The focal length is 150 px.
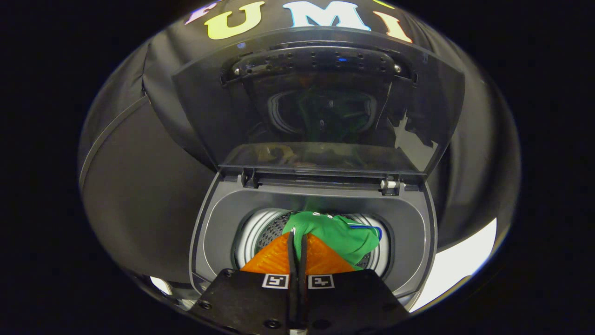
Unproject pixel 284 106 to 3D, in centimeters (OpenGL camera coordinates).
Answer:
(-1.8, 7.5, -14.1)

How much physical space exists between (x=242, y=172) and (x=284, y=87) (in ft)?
0.505

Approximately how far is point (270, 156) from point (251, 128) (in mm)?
52

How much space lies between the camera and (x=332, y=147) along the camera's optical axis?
0.176 meters

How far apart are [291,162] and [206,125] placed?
0.133 metres

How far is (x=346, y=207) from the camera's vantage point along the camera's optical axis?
210mm

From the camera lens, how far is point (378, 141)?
158 millimetres

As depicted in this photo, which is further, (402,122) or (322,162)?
(322,162)

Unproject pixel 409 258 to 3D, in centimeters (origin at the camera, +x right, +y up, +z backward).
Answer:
(15.6, -14.7, -13.2)

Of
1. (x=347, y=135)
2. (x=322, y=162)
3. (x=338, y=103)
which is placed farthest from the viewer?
(x=322, y=162)

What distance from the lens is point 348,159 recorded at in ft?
0.606

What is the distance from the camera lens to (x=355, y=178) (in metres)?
0.201

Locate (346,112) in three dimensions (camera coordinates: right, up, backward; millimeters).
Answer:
(45, 67, -138)

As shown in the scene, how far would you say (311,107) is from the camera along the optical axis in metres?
0.138

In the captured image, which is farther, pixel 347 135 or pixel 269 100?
pixel 347 135

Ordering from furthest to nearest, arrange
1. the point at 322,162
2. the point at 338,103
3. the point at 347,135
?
the point at 322,162
the point at 347,135
the point at 338,103

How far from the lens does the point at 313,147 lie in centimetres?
17.9

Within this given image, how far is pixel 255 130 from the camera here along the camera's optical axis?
0.551 ft

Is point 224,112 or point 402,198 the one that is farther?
point 402,198

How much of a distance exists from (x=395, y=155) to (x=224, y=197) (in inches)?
10.35

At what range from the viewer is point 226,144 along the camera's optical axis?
18.8 cm

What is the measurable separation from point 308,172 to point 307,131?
6.8 centimetres
